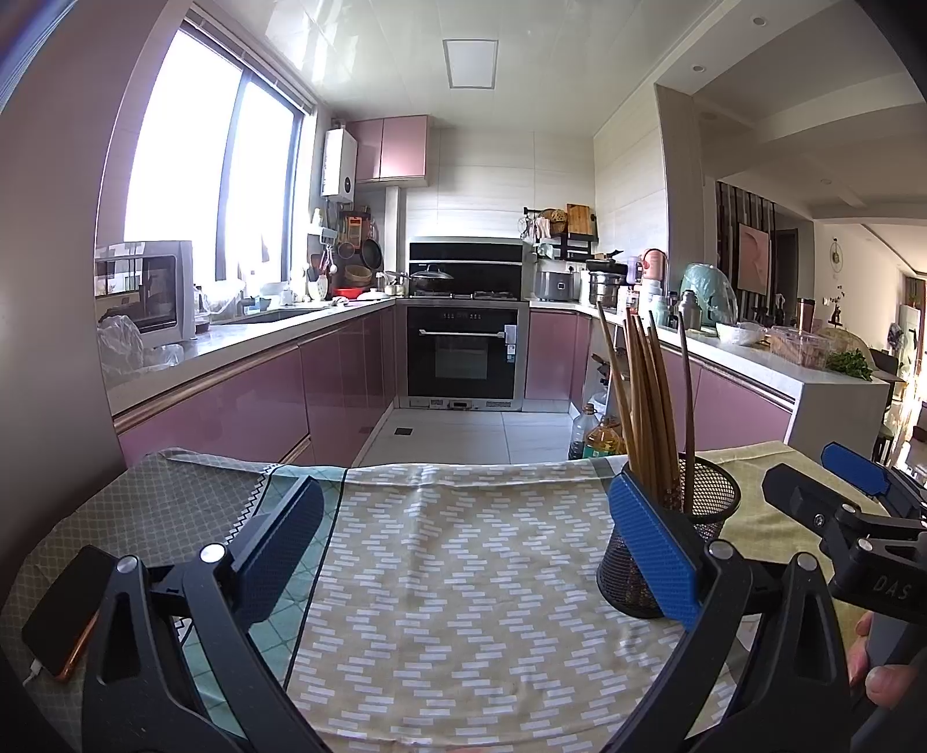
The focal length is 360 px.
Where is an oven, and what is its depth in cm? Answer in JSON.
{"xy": [464, 351], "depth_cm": 248.4}
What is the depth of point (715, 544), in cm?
6.1
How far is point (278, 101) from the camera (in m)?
1.53
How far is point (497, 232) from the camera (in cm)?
278.3
